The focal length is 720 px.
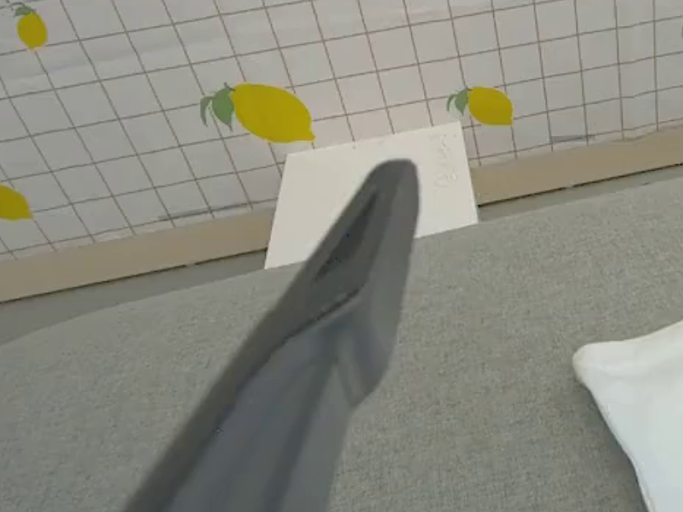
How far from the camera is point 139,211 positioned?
987mm

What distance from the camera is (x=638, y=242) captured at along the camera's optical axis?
353mm

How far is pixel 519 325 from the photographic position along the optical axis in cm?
33.4

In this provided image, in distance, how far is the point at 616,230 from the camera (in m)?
0.37

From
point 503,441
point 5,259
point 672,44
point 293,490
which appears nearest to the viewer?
point 293,490

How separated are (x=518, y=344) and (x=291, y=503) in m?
0.26

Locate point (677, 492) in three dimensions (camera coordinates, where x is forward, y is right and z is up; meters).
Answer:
(0.241, 0.113, -0.082)

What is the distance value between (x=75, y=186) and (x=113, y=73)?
0.17 m

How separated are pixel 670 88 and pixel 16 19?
29.35 inches

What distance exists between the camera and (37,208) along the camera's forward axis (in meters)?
0.99

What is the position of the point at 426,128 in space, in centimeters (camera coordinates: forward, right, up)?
(89.1, 10.1, 15.8)

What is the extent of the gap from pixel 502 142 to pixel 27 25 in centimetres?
54.0

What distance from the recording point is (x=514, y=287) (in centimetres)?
35.6

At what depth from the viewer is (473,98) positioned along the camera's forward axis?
86.3 cm

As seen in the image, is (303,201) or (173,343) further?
(303,201)

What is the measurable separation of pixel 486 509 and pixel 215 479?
223 millimetres

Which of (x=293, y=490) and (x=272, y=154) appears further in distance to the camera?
(x=272, y=154)

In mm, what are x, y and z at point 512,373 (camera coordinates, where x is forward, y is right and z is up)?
(314, 73, -51)

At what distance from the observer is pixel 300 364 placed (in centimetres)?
8.3

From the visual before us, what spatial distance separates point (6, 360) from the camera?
0.45 meters

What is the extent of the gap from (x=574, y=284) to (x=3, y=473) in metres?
0.27

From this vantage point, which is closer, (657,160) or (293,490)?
(293,490)

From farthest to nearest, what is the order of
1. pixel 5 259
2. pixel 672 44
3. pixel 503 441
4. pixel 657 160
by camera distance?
pixel 5 259
pixel 657 160
pixel 672 44
pixel 503 441
